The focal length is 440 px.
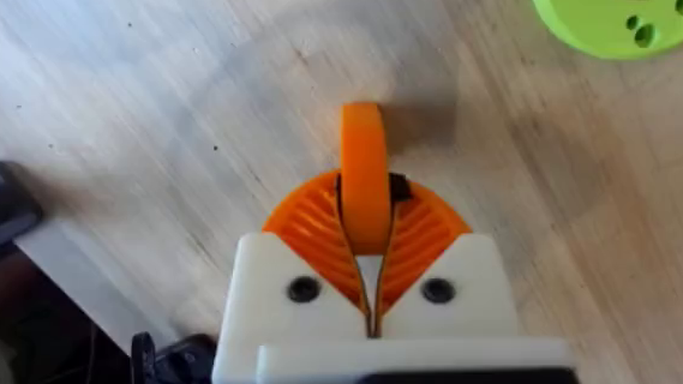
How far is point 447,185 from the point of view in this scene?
0.851ft

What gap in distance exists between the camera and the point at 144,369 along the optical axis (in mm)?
305

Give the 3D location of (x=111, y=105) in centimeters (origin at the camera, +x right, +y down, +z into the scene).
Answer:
(-13.5, -5.1, 26.4)

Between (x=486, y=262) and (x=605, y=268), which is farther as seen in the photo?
(x=605, y=268)

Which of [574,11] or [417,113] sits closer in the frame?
[574,11]

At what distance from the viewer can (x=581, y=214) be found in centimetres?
25.6

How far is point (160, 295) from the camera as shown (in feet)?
1.022

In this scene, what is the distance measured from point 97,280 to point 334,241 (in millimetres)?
229

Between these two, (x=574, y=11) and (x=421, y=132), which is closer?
(x=574, y=11)

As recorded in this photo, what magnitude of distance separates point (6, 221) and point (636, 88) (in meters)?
0.367

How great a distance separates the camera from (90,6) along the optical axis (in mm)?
245

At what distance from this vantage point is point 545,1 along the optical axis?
20.4 centimetres

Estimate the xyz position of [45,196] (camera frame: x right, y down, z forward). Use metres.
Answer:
(-0.190, 0.003, 0.291)

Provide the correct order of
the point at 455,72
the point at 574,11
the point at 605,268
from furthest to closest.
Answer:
the point at 605,268 → the point at 455,72 → the point at 574,11

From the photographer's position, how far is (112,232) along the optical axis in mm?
297

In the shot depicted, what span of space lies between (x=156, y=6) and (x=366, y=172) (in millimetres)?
156

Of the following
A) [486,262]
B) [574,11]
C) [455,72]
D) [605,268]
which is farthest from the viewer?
[605,268]

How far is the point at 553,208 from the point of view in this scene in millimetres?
256

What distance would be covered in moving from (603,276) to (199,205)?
0.257m

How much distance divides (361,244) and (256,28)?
14.2cm

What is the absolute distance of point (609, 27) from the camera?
0.657 feet

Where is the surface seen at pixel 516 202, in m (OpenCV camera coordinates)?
(0.105, 0.006, 0.258)

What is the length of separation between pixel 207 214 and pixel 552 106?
216 millimetres
